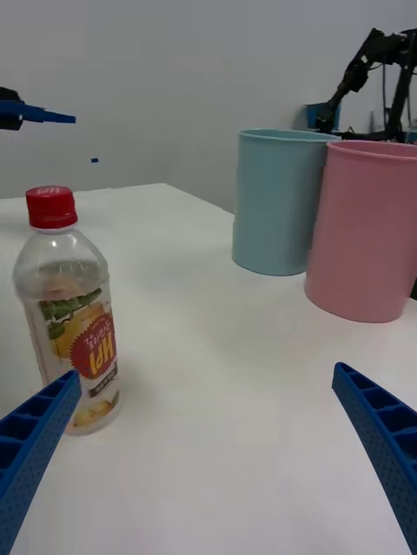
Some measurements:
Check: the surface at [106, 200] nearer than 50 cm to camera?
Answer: No.
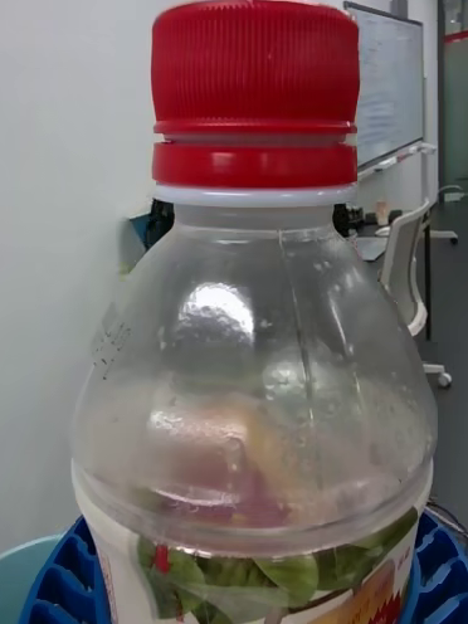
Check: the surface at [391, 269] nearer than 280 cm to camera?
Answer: Yes.
